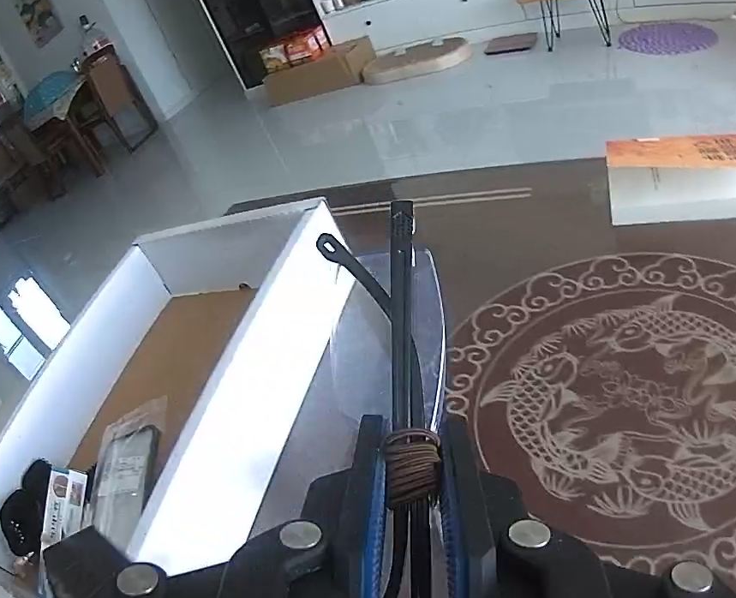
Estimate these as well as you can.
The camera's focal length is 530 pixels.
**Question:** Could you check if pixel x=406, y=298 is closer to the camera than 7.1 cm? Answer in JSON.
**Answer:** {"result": false}

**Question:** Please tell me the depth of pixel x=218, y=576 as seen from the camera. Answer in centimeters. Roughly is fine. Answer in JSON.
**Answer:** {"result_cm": 7}

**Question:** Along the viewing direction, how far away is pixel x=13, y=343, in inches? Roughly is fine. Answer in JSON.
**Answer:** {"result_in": 97}

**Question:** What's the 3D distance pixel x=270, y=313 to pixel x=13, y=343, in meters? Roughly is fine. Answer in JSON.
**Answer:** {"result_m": 2.76}

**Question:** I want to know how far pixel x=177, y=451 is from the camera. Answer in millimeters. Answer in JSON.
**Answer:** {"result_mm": 354}

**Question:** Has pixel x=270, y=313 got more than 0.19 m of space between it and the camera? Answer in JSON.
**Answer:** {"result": true}

